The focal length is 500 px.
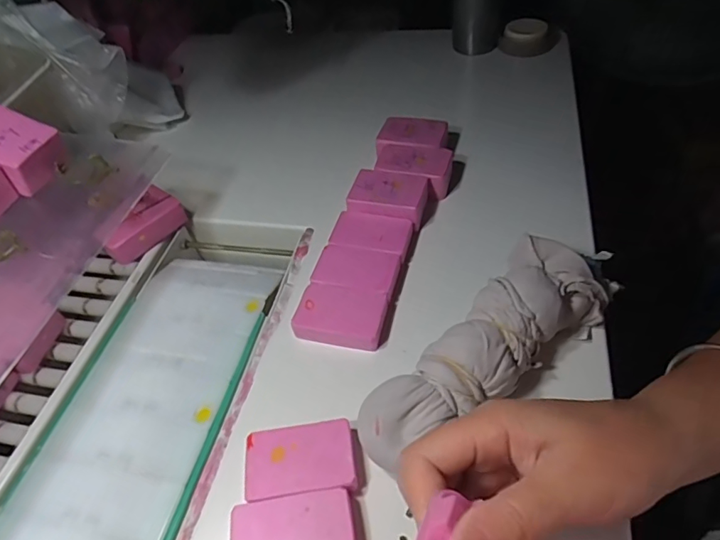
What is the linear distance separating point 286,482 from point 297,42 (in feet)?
2.522

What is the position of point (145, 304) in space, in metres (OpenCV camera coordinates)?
(-0.185, 0.030, 0.428)

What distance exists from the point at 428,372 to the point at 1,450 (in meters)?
0.312

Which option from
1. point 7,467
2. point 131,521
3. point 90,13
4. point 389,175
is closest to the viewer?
point 131,521

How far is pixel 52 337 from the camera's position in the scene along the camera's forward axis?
16.17 inches

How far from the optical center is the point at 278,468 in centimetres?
31.0

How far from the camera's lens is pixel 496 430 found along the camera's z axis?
217 mm

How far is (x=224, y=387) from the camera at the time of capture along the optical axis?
0.367 m

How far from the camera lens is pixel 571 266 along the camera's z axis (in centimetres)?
35.7

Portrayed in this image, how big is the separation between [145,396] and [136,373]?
24 millimetres

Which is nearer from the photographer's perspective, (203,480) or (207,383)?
(203,480)

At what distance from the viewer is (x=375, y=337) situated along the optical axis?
0.373m

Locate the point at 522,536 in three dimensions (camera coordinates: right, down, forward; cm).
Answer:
(6.1, 10.0, 18.7)

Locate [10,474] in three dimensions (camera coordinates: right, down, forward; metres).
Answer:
(-0.240, 0.140, 0.342)

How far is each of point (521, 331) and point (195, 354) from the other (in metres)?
0.242

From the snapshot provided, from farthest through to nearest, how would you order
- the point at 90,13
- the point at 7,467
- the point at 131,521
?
the point at 90,13
the point at 7,467
the point at 131,521

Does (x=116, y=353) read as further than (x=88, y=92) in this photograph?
No

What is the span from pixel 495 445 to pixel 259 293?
257 mm

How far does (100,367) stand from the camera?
0.385 m

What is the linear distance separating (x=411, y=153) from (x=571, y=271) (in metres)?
0.208

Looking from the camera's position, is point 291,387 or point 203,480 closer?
point 203,480

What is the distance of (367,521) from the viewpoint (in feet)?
0.987

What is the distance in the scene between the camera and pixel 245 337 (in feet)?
1.289
